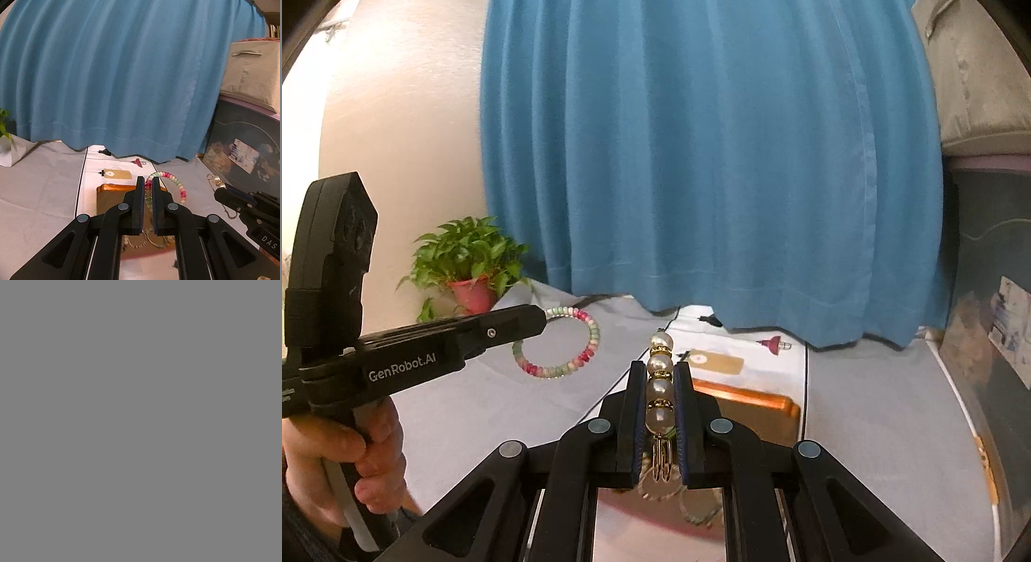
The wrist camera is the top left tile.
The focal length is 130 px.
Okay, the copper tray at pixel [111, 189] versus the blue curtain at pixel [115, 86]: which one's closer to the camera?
The copper tray
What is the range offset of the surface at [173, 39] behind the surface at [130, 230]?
372 millimetres
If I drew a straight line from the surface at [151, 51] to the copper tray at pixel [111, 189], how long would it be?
547 millimetres
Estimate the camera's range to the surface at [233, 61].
451 millimetres
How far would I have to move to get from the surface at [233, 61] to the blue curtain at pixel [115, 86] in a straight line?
597 millimetres
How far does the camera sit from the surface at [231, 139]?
560 millimetres
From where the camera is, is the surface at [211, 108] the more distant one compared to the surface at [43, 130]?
Yes
